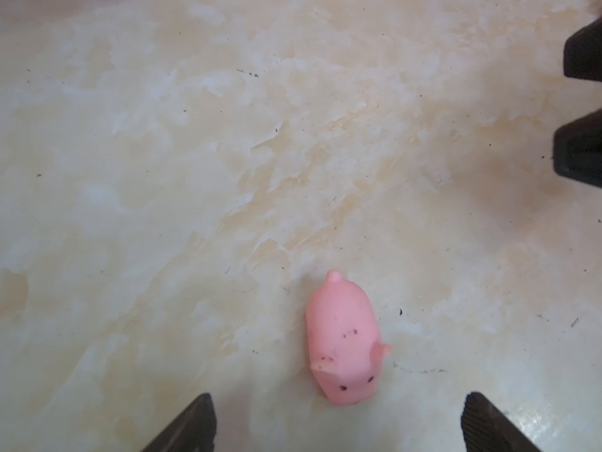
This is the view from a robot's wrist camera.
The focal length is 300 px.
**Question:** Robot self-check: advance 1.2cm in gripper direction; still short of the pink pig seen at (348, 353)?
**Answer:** Yes.

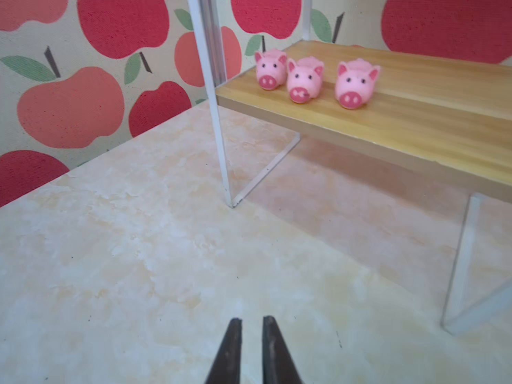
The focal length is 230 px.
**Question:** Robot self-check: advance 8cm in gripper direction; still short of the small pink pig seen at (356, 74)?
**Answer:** Yes.

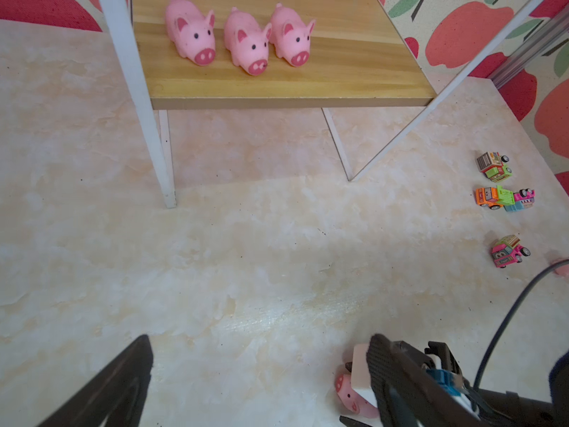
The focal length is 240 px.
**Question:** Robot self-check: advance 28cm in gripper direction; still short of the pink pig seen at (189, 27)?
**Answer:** No.

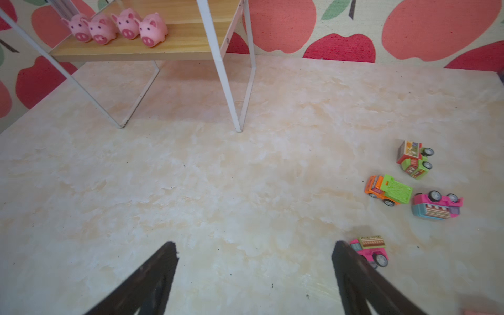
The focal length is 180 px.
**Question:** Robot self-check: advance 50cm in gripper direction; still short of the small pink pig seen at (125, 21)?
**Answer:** No.

